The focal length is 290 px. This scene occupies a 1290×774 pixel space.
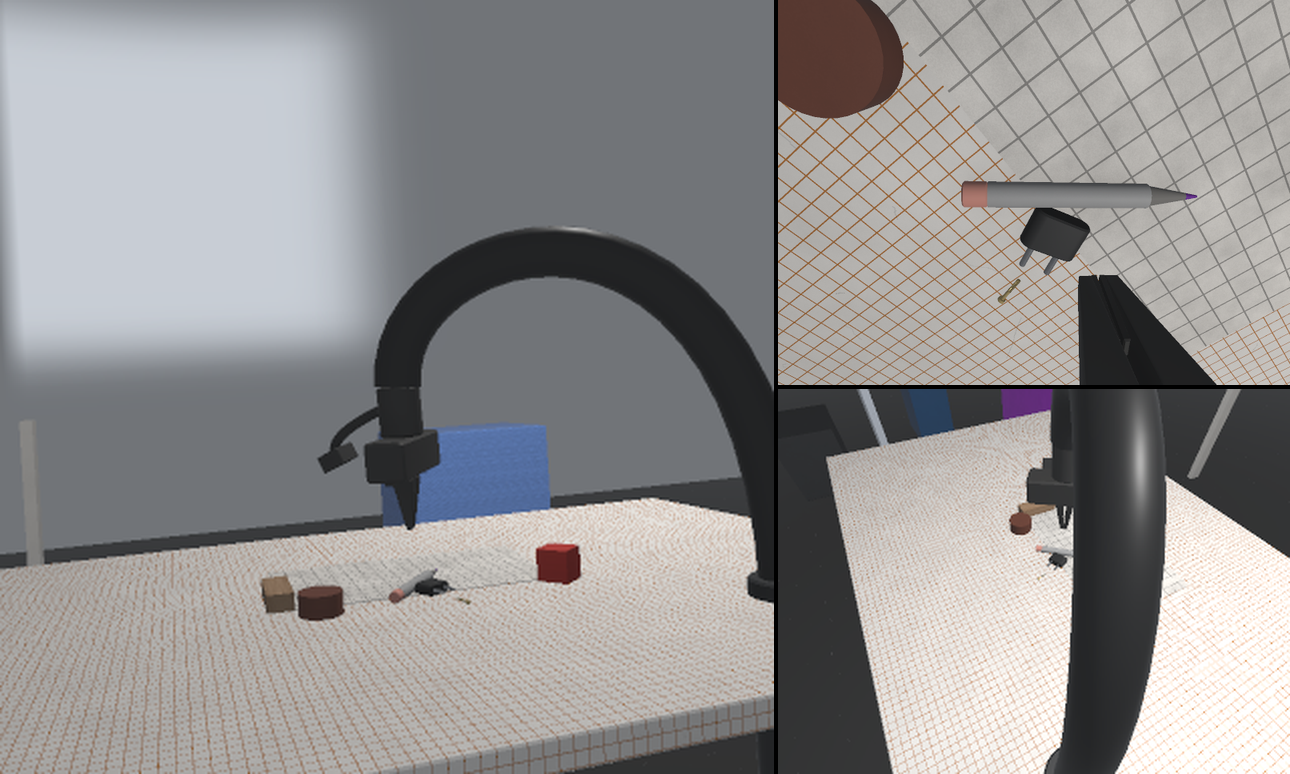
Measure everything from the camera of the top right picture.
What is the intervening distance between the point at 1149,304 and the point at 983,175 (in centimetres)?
17.2

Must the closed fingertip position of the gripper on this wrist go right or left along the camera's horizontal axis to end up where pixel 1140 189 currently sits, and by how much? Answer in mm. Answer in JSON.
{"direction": "right", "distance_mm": 41}

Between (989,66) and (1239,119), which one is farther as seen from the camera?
(1239,119)

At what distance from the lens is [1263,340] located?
0.899ft

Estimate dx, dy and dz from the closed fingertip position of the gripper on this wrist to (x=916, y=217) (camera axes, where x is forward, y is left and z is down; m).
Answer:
(0.075, 0.101, -0.019)

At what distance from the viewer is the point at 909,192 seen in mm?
183

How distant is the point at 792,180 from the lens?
173 millimetres

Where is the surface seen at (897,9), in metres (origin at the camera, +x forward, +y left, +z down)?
(0.142, 0.066, -0.088)

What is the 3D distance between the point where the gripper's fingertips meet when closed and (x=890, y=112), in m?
0.139

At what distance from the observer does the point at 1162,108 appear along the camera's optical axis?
174mm

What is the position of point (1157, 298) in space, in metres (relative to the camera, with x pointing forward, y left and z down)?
(0.237, -0.100, 0.085)

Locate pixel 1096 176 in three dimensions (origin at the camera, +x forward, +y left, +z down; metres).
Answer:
(0.189, -0.040, -0.010)

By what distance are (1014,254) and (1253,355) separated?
0.854ft

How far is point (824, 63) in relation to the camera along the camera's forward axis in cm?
12.6

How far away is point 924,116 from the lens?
0.165 meters

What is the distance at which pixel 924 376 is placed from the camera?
25.3 centimetres

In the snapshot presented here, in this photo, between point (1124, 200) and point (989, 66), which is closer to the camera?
point (989, 66)

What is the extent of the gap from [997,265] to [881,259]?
7.9 centimetres

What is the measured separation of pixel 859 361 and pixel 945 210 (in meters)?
0.158

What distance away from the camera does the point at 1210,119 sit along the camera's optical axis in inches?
7.07

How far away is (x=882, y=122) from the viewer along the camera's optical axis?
0.165 m

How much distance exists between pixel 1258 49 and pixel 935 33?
0.176m

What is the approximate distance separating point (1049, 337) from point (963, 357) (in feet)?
0.245
